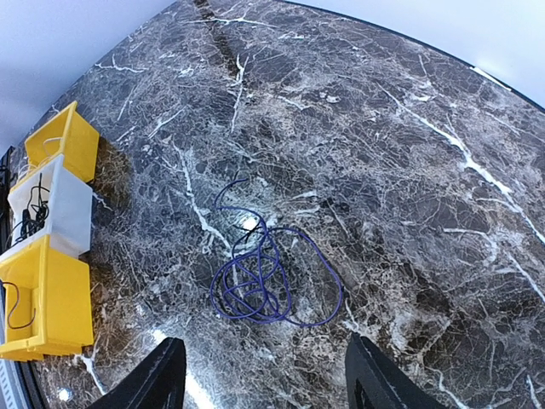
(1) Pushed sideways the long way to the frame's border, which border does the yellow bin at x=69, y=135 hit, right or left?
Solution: right
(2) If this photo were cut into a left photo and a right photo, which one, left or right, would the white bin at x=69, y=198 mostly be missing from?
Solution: right
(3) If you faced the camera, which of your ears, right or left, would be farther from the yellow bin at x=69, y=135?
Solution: left
